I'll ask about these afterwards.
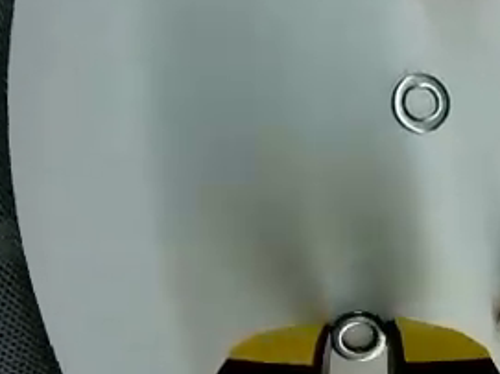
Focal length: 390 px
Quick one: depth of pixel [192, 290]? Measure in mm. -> 140 mm
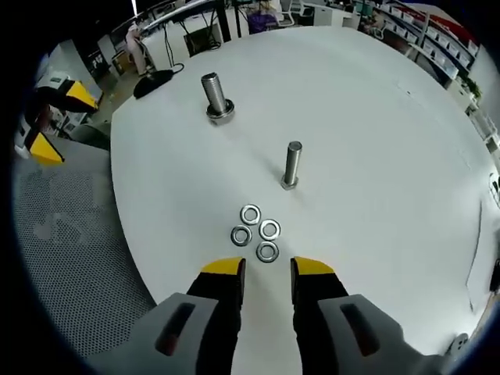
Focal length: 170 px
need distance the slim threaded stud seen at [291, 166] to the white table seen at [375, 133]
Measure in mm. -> 155 mm
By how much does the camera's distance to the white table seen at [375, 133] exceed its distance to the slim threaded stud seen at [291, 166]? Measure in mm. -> 56 mm
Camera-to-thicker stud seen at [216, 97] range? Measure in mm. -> 164 mm
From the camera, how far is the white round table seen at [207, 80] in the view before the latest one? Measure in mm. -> 135 mm
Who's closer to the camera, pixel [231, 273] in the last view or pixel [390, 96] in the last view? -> pixel [231, 273] in the last view
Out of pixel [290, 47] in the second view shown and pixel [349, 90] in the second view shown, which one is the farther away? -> pixel [290, 47] in the second view shown
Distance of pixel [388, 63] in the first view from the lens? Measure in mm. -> 120 mm
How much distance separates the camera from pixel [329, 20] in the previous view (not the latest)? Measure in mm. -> 125 mm
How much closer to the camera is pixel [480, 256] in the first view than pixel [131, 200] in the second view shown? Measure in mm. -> 52 mm
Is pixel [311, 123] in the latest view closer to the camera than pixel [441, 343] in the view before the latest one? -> no
